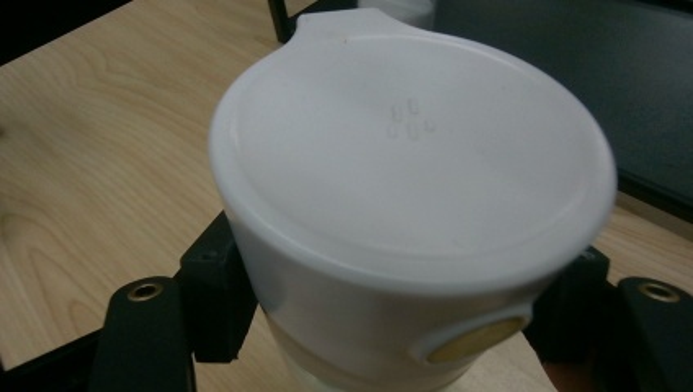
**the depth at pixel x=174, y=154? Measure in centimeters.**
Around 23.9 centimeters

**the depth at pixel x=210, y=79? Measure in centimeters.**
Around 28.3 centimeters

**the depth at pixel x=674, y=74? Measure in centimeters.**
Around 23.5 centimeters

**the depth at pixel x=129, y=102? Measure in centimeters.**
Around 27.3 centimeters

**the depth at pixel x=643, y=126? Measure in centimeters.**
Around 21.1 centimeters

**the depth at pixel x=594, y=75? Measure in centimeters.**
Around 24.0 centimeters

